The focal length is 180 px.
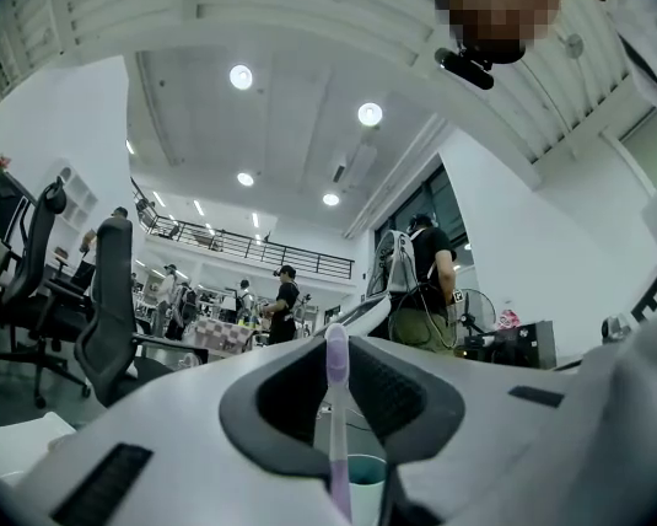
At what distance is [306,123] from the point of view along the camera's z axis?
4337 mm

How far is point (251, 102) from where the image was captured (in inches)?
147.66

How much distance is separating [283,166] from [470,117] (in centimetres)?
579.8

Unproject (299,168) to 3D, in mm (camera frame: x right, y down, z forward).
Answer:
(-1021, -3168, 5814)

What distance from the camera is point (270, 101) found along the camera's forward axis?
3752mm

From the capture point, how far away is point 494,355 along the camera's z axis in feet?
4.12

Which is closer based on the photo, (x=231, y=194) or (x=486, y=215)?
(x=486, y=215)

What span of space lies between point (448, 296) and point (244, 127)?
6275 mm

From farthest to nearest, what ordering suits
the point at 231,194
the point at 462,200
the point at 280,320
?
1. the point at 231,194
2. the point at 462,200
3. the point at 280,320

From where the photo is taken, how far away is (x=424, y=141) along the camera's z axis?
3.64 metres

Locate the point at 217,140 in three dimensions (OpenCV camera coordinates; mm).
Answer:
(-3592, -3834, 4773)

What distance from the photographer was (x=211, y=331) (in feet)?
5.45

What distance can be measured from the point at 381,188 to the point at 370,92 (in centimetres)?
263.9

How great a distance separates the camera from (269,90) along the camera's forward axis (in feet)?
11.42

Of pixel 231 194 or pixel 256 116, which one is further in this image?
pixel 231 194

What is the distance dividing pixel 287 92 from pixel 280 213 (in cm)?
427.7

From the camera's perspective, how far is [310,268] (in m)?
6.77

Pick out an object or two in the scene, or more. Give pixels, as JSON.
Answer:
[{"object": "cup", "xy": [365, 482]}, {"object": "lavender toothbrush", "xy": [335, 423]}]
